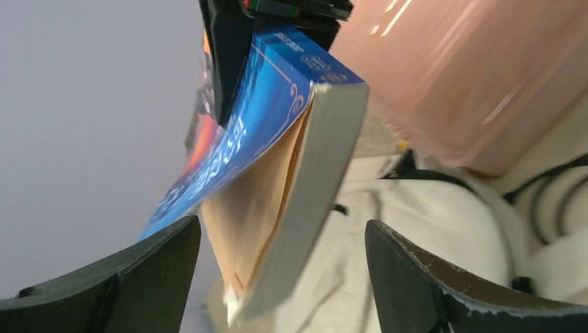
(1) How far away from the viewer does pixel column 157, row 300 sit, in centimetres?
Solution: 10.2 cm
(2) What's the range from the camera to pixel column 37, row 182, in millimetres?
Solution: 628 mm
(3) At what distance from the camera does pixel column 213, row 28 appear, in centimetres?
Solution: 18.3 cm
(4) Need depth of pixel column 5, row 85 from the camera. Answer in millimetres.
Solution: 552 mm
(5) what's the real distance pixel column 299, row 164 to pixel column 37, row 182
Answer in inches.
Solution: 26.5 in
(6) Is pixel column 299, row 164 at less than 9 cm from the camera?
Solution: No
